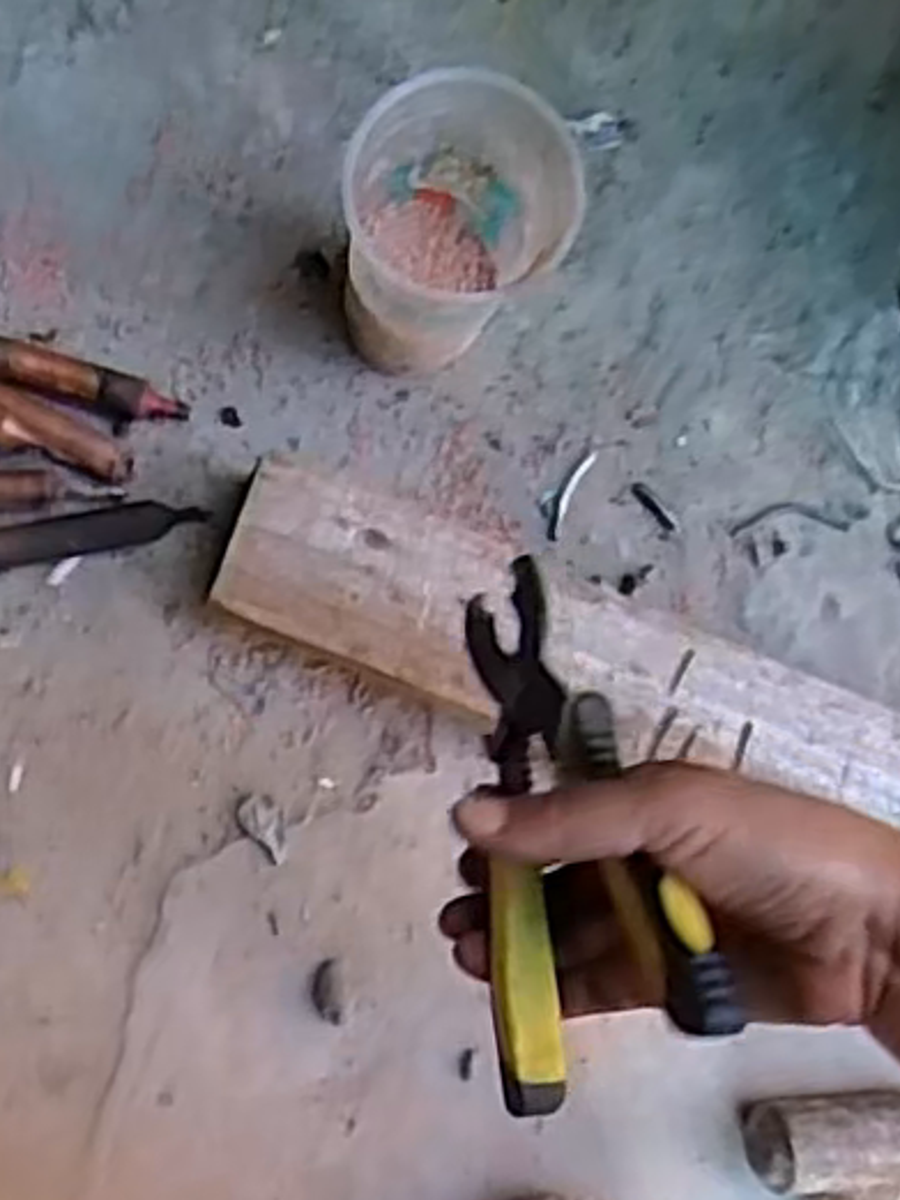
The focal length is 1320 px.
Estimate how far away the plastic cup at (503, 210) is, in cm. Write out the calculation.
Opposite edges: (439, 68), (439, 369)
Physical size ≈ 12.6 cm
Apparent size = 369 - 68 = 301 px
Depth = focal length · physical size / apparent size = 1320 · 12.6 / 301 = 55.3 cm
